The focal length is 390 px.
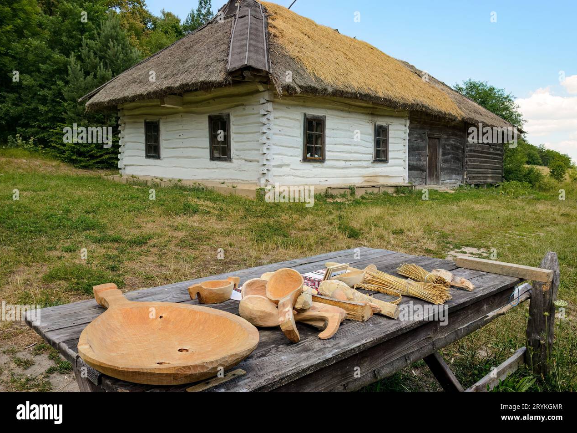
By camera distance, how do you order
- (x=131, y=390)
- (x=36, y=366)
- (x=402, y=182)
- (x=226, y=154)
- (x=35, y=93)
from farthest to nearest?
(x=35, y=93)
(x=402, y=182)
(x=226, y=154)
(x=36, y=366)
(x=131, y=390)

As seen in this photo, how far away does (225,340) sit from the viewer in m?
1.35

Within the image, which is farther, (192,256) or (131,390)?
(192,256)

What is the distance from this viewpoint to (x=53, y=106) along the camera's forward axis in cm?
1682

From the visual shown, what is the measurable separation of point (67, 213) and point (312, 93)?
603 cm

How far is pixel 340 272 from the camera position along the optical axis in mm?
2118

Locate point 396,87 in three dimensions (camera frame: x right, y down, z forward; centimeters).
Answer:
(337, -403, 1231)

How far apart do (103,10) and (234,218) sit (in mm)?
16690

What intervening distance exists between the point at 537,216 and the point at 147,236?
339 inches

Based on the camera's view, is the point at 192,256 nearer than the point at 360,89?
Yes

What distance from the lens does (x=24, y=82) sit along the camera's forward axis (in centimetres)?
1653

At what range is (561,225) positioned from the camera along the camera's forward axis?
8.24 m

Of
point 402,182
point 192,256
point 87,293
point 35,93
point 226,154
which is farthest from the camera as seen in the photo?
point 35,93

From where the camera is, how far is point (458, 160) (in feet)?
54.5

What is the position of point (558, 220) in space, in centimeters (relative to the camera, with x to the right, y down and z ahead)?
(614, 8, 895)

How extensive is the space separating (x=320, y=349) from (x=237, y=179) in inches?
354

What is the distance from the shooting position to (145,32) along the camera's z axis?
28603mm

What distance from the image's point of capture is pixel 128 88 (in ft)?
38.6

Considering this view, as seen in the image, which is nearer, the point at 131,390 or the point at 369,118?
the point at 131,390

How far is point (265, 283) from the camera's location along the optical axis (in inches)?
71.5

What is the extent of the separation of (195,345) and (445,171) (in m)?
16.2

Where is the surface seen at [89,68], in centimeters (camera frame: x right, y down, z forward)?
(-833, -617, 1649)

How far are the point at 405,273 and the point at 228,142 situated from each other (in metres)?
8.68
